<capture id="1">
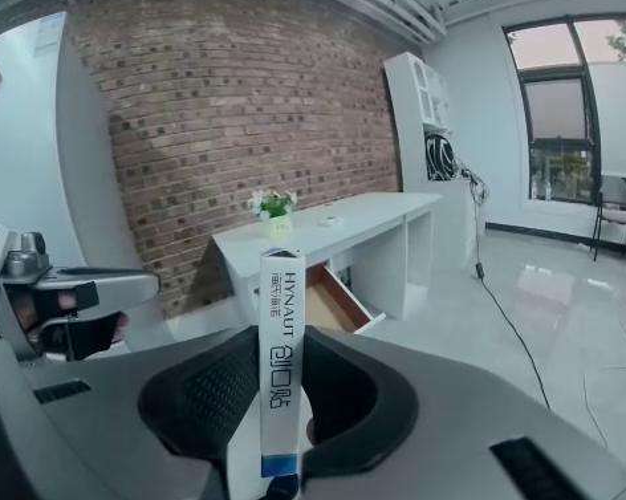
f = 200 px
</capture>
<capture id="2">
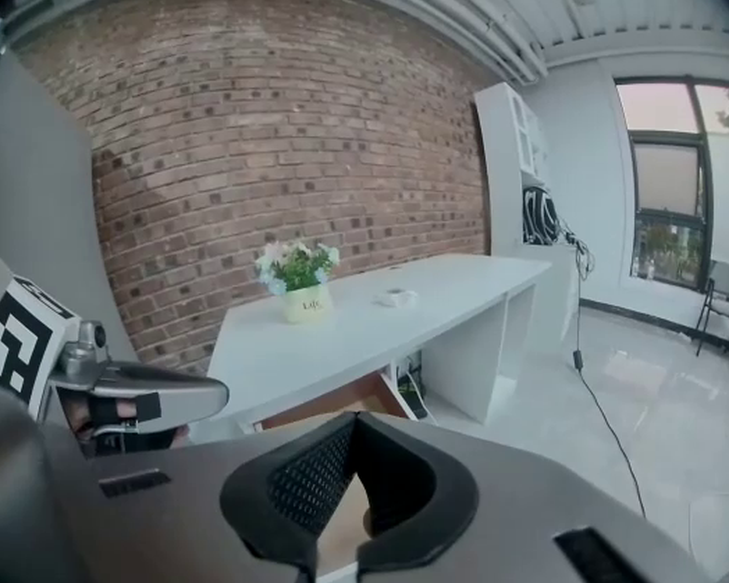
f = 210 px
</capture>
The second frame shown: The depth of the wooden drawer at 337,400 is 45.7 centimetres.
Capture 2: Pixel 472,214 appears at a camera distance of 134.6 centimetres.
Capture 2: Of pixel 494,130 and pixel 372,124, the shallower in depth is pixel 372,124.
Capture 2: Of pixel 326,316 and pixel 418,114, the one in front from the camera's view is pixel 326,316.
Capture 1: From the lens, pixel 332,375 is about 8.3 centimetres away.
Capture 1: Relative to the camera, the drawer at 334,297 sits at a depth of 76.9 centimetres.
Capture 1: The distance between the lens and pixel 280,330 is 9.7 centimetres.
